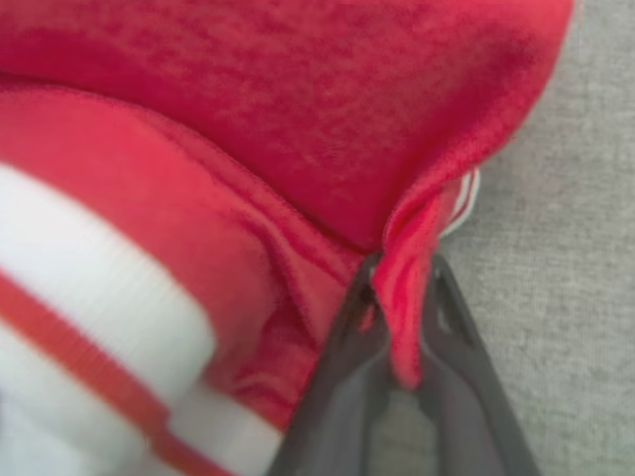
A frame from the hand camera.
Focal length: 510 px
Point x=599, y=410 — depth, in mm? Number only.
74

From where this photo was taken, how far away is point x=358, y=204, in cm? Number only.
8.7

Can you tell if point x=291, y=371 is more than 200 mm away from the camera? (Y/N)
N.

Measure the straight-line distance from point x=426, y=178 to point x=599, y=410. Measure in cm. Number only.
4.7

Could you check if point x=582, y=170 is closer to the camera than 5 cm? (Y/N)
N.

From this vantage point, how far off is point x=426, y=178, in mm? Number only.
82

